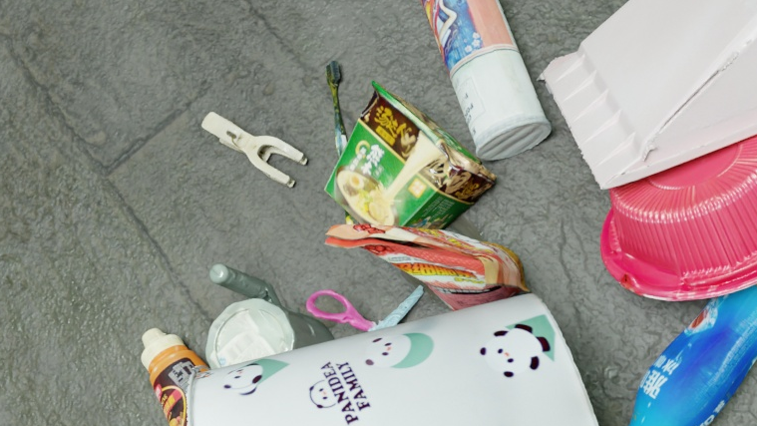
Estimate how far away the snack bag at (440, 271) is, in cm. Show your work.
Edges: (326, 236), (529, 291)
Physical size ≈ 16.6 cm
Apparent size = √((529 − 326)² + (291 − 236)²) = 210 px
Focal length ≈ 920 px
Distance = focal length × physical size / apparent size = 920 × 16.6 / 210 = 72.7 cm
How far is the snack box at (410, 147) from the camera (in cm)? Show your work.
Edges: (372, 87), (495, 183)
Physical size ≈ 13.8 cm
Apparent size = √((495 − 372)² + (183 − 87)²) = 156 px
Distance = focal length × physical size / apparent size = 920 × 13.8 / 156 = 81.4 cm
